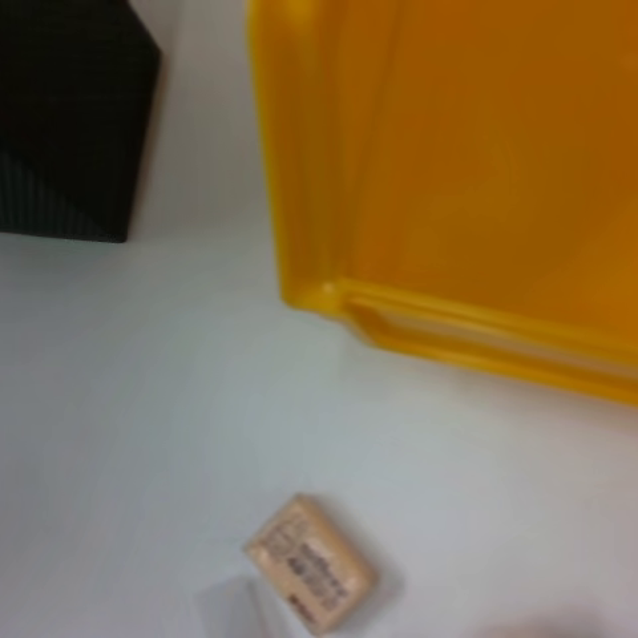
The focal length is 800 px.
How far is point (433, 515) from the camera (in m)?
0.228
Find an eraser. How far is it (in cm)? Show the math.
Pixel: (309, 561)
Edge pixels: (271, 519), (350, 610)
Apparent size = √((350 − 271)² + (610 − 519)²) = 121 px
Physical size ≈ 3.3 cm
Depth = focal length × physical size / apparent size = 800 × 3.3 / 121 = 21.8 cm
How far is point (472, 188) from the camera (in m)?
0.246
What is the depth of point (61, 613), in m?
0.240
